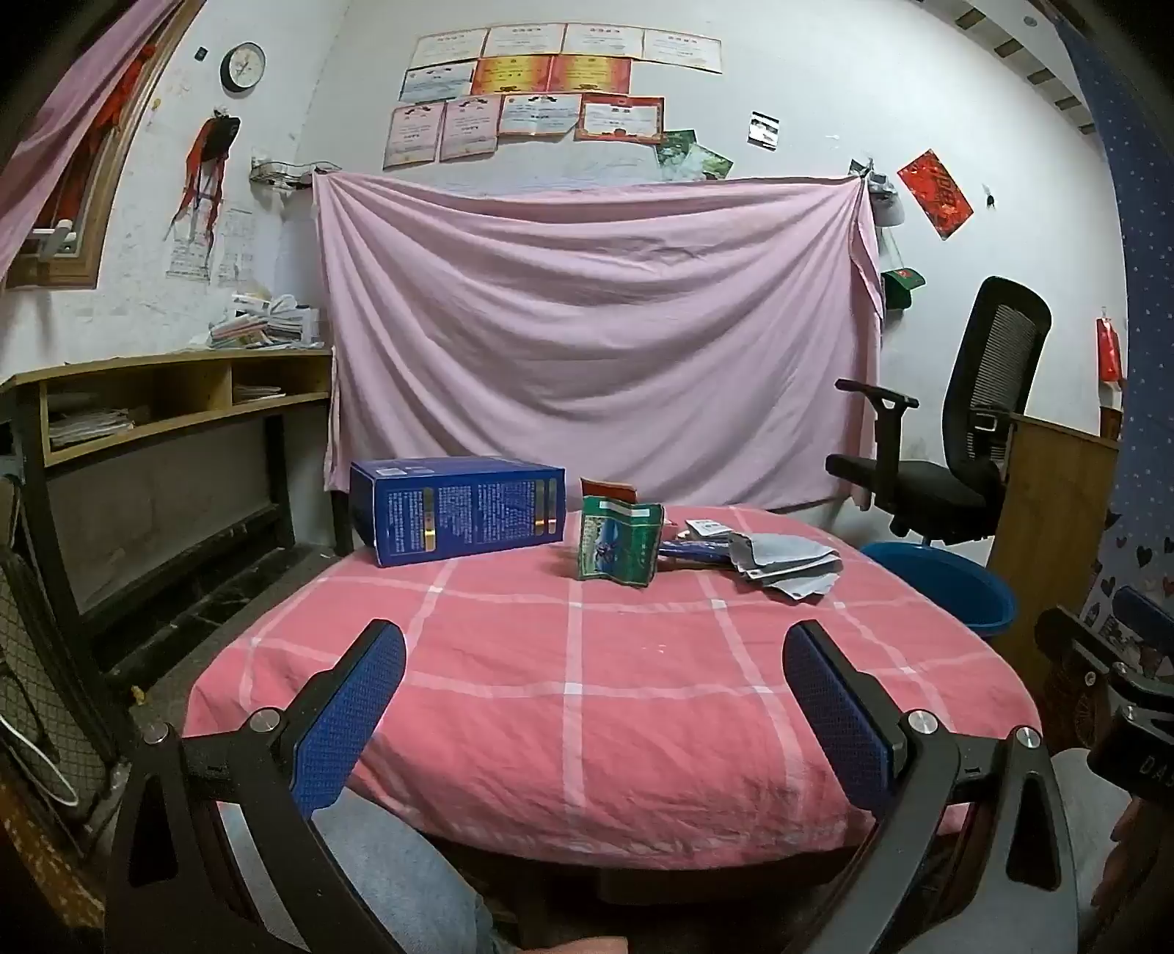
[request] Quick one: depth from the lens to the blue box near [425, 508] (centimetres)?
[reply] 35.0
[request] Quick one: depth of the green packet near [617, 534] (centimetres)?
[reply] 35.1
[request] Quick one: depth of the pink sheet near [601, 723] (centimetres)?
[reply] 19.8
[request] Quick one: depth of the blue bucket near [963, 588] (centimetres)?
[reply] 49.6
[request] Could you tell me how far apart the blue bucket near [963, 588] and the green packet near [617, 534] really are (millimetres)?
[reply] 574
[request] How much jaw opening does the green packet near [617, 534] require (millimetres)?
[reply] 61
